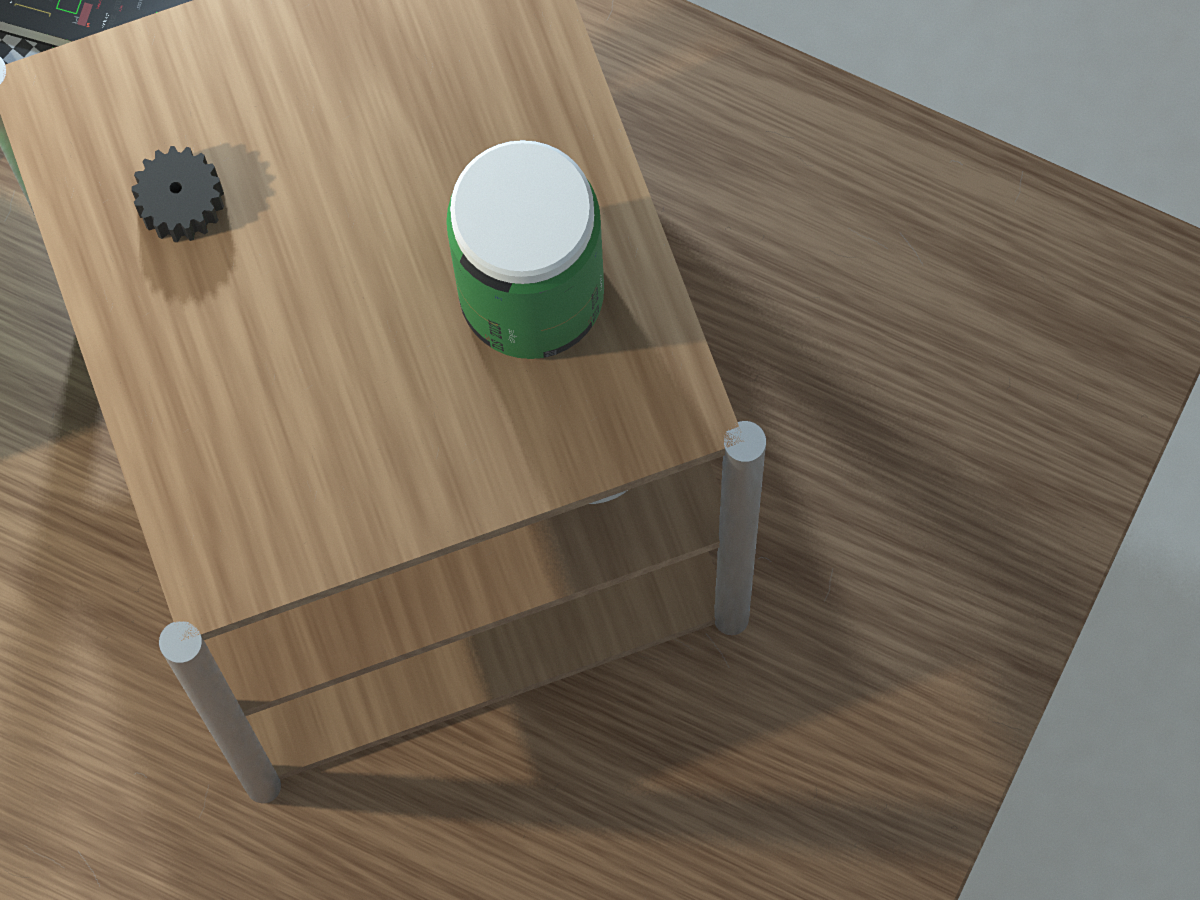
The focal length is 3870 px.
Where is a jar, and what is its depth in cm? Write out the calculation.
Position in the image: (526, 249)
Endpoints: (451, 254), (601, 245)
Apparent size = √((601 − 451)² + (254 − 245)²) = 150 px
True size ≈ 7.0 cm
Distance from the camera = focal length × true size ÷ apparent size = 3870 × 7.0 ÷ 150 = 180.6 cm
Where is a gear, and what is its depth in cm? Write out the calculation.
Position in the image: (178, 194)
Endpoints: (161, 152), (193, 236)
Apparent size = √((193 − 161)² + (236 − 152)²) = 90 px
True size ≈ 4.5 cm
Distance from the camera = focal length × true size ÷ apparent size = 3870 × 4.5 ÷ 90 = 193.5 cm
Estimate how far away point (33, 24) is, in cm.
238.5
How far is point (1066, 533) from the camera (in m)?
2.315
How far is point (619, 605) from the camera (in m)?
2.294
